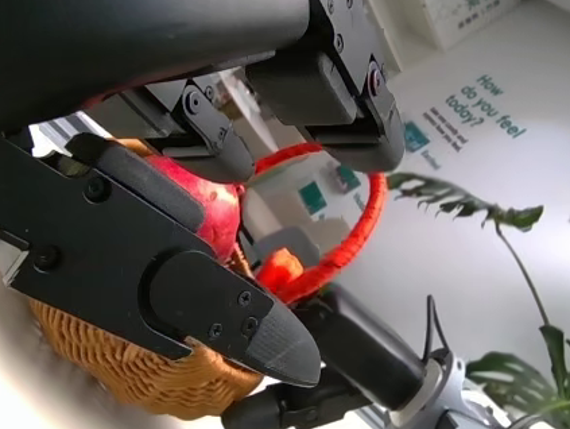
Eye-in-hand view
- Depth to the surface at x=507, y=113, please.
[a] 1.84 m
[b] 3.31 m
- b
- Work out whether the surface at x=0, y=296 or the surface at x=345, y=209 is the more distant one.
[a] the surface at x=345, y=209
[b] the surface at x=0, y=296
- a
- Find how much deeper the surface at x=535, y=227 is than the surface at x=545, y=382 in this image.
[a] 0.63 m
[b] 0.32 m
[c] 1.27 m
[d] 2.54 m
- c
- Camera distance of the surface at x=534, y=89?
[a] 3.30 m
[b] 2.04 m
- a
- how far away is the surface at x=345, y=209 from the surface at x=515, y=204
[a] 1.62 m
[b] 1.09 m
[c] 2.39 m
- b
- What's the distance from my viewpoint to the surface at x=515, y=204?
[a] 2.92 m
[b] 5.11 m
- a
